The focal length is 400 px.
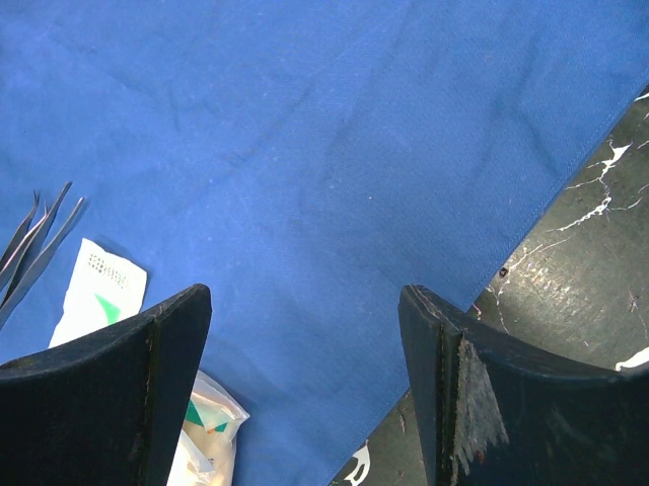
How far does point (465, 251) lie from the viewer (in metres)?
0.203

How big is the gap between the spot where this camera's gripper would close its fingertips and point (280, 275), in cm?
8.4

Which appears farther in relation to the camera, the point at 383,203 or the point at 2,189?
the point at 2,189

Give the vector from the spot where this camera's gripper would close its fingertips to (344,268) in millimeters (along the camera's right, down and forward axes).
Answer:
(19, -5, 72)

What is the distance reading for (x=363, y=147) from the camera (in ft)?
0.723

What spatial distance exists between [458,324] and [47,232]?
0.986ft

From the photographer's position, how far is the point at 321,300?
0.734 feet

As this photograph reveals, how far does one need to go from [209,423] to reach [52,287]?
0.540ft

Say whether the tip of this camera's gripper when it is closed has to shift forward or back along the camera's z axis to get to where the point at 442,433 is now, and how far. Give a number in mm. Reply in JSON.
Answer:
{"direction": "back", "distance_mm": 50}

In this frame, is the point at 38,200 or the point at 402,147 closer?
the point at 402,147

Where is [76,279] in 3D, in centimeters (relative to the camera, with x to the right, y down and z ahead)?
(-16.9, 2.3, 26.8)

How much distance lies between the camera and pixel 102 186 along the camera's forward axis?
0.895 feet

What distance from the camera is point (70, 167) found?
0.282m

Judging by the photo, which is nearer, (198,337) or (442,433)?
(442,433)

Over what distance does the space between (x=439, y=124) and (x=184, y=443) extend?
7.98 inches

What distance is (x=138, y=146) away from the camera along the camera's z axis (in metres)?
0.265

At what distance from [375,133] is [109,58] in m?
0.200

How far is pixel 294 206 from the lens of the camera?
0.758 feet

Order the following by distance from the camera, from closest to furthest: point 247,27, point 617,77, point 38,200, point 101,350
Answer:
point 101,350 → point 617,77 → point 247,27 → point 38,200

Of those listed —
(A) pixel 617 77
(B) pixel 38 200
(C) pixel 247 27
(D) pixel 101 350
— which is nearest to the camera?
(D) pixel 101 350

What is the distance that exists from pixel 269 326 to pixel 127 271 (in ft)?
0.341

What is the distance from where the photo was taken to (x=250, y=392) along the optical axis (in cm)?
23.5

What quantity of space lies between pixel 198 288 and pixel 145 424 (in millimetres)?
51

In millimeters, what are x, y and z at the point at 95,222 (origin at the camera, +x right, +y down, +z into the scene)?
(-159, -17, 274)

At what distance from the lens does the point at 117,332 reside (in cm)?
9.3

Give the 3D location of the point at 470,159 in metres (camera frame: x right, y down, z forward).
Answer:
(0.074, -0.045, 0.204)

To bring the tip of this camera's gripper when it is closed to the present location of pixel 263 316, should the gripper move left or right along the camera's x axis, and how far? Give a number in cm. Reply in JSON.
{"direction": "left", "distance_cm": 2.8}
